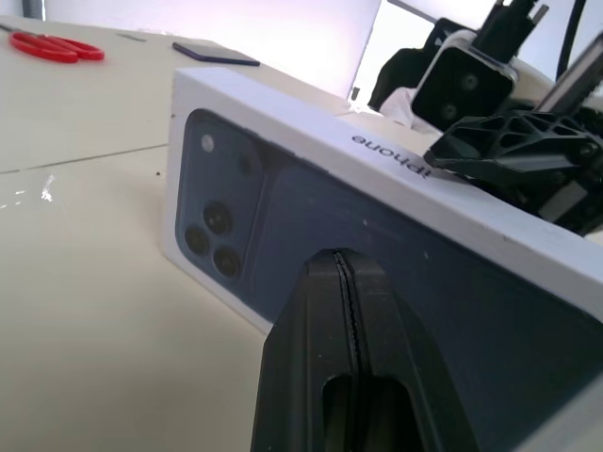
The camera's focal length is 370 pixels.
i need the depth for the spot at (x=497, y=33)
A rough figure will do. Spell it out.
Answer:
one hundred seventy-three millimetres
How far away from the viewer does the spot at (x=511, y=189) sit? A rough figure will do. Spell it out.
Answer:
one hundred forty millimetres
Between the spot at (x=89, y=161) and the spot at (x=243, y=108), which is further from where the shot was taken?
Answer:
the spot at (x=89, y=161)
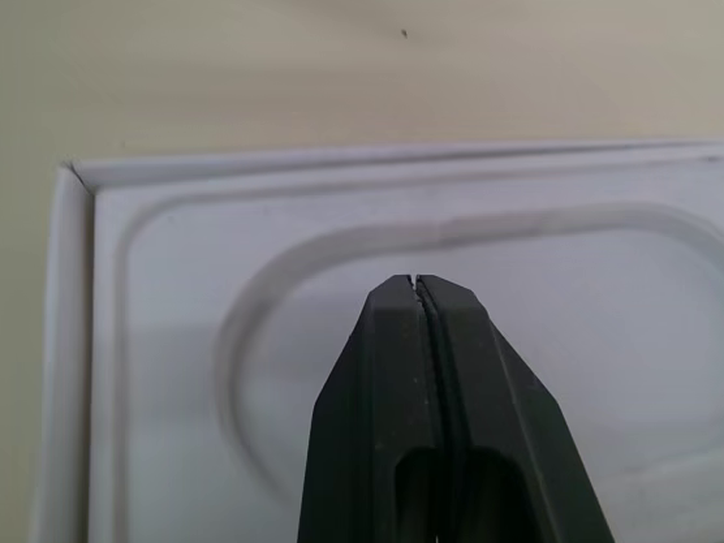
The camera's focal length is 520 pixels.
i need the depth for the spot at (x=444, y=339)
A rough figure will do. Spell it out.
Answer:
seventy millimetres
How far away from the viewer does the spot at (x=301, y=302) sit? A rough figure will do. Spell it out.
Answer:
one hundred six millimetres
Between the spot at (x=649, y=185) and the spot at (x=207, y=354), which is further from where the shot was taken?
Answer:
the spot at (x=649, y=185)
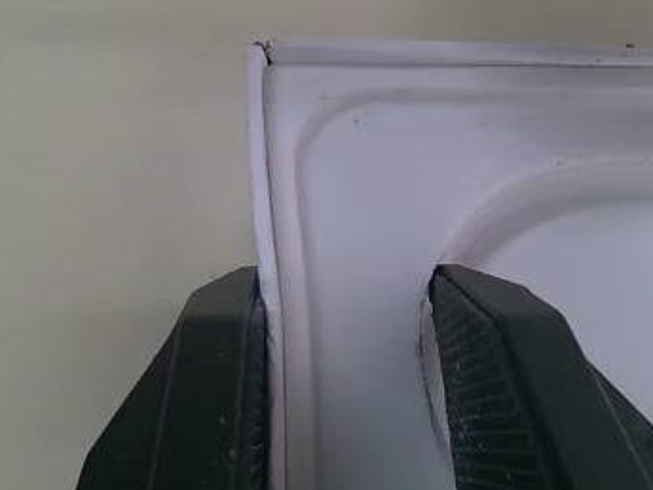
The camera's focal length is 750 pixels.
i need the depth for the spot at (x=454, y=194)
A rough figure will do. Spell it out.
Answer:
one hundred nine millimetres
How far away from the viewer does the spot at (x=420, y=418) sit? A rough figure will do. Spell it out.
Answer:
ninety-six millimetres
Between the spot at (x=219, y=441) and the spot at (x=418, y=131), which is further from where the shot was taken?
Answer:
the spot at (x=418, y=131)
